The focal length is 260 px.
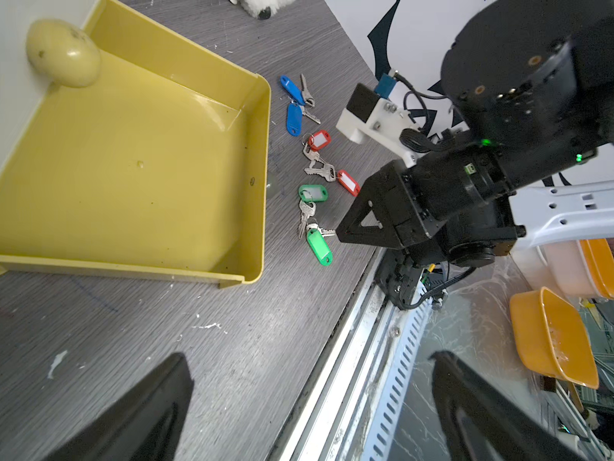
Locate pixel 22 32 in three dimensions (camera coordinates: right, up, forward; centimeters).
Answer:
(-14.1, 9.2, 12.4)

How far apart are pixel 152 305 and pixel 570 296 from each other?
34.43 inches

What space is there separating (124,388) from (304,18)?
531 mm

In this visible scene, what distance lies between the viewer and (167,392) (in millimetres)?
87

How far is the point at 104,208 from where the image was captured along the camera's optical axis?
0.210 metres

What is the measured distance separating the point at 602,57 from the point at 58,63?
10.26 inches

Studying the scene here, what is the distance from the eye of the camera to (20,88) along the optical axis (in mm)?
140

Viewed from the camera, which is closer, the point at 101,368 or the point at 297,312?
the point at 101,368

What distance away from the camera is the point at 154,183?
9.28 inches

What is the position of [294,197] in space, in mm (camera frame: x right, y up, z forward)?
(-16, 40, 329)

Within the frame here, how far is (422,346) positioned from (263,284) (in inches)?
10.62

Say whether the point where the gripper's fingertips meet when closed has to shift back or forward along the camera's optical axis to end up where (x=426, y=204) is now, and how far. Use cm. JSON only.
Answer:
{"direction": "forward", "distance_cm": 11.6}

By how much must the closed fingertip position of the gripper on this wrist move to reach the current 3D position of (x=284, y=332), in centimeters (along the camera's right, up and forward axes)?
(-2.3, -5.4, 18.1)

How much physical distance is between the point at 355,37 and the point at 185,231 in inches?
22.38

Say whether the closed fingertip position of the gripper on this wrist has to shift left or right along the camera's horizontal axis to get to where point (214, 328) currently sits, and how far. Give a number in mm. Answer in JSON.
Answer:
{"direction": "left", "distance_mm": 85}

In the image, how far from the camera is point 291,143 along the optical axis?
348 millimetres

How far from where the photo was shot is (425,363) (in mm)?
385

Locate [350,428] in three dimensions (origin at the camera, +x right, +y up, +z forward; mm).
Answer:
(48, -205, 293)

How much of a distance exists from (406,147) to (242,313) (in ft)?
0.693

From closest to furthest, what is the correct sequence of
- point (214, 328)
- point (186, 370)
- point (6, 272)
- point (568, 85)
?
point (186, 370) → point (568, 85) → point (6, 272) → point (214, 328)

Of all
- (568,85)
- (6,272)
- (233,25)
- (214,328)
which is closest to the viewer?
(568,85)

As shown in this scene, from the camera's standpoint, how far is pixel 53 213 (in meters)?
0.191

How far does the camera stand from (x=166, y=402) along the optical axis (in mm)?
86

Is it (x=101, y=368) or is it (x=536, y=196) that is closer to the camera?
(x=101, y=368)

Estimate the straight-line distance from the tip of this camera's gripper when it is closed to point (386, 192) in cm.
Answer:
15.5

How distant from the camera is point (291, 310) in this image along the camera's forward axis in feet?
0.948

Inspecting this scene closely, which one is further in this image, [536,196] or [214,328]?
[536,196]
